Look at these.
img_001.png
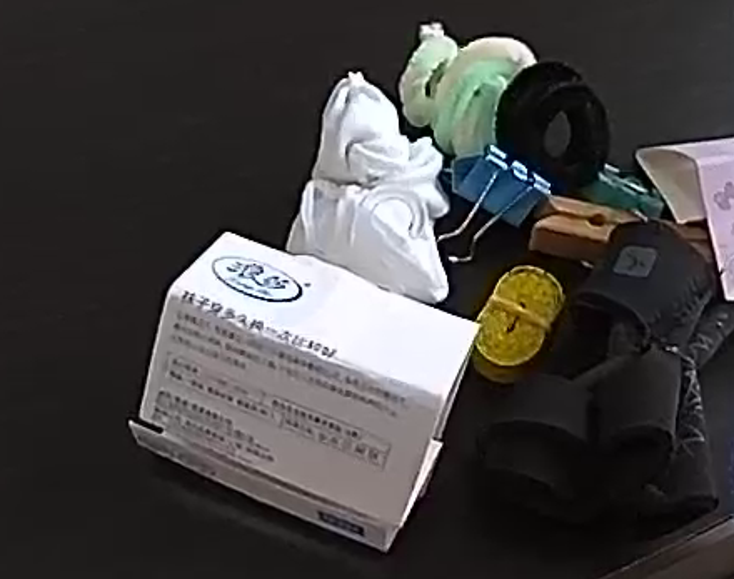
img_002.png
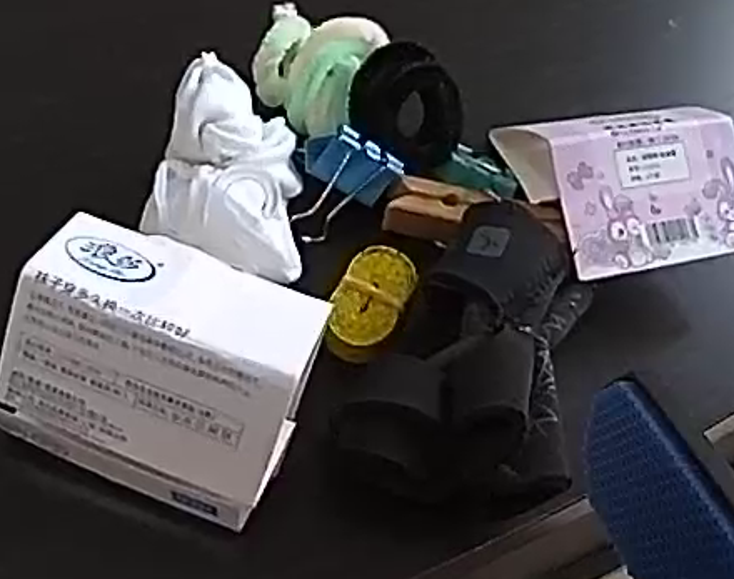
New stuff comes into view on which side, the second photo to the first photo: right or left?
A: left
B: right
A

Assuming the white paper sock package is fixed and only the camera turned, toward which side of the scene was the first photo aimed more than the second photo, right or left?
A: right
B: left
B

